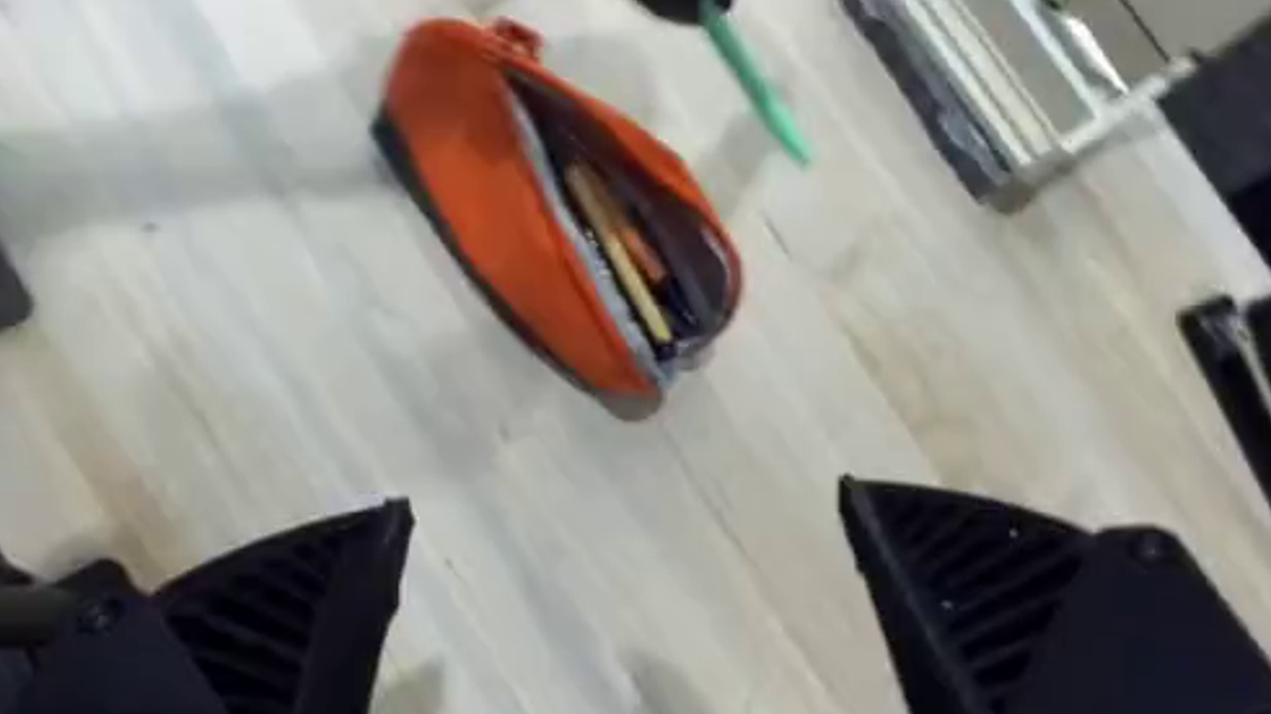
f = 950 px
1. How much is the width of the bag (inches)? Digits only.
4.8
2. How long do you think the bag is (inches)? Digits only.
9.0
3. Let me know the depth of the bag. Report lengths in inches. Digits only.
19.8
